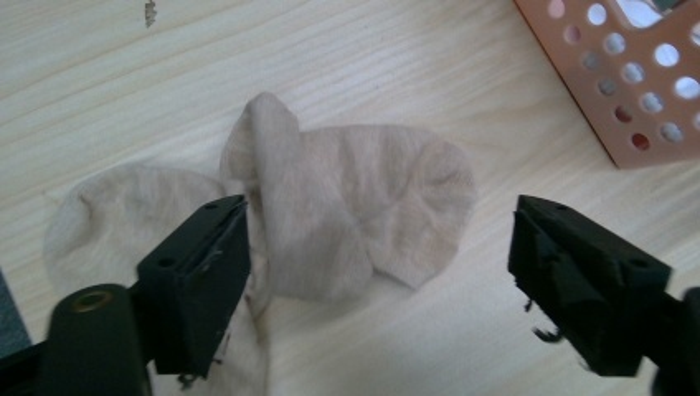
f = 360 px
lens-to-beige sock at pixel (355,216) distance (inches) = 7.0
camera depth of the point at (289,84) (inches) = 7.2
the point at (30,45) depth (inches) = 7.0
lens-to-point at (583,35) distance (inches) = 6.6
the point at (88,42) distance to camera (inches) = 7.0
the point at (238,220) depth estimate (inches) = 3.5
